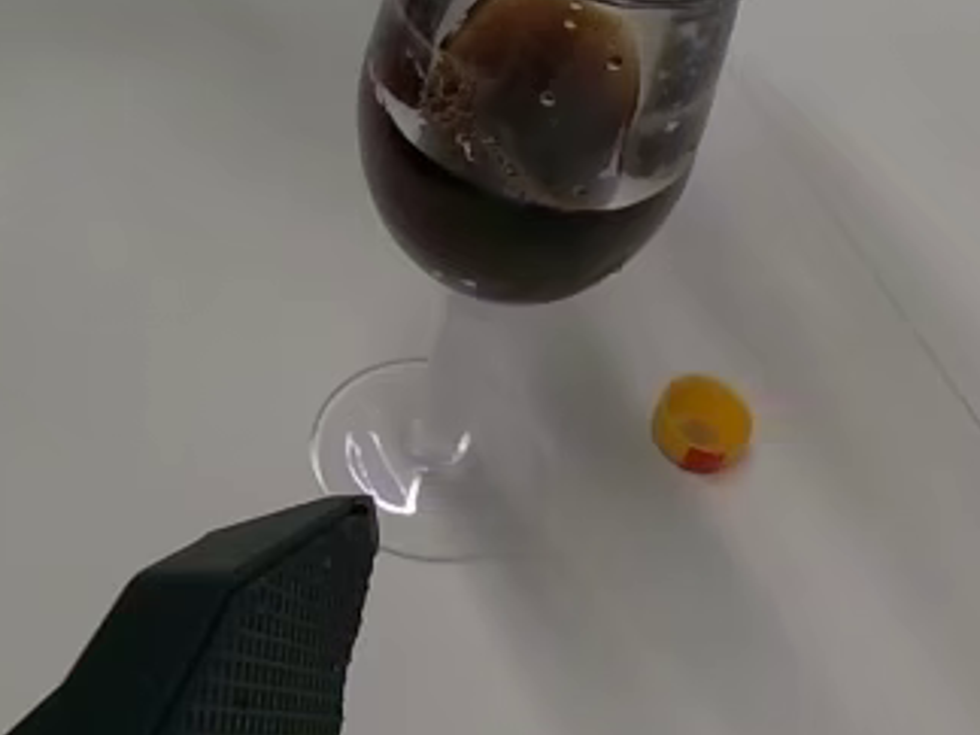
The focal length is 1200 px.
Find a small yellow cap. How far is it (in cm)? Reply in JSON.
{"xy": [702, 423], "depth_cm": 36.5}
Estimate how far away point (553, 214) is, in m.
0.235
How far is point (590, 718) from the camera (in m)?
0.310
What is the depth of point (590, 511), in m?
0.348
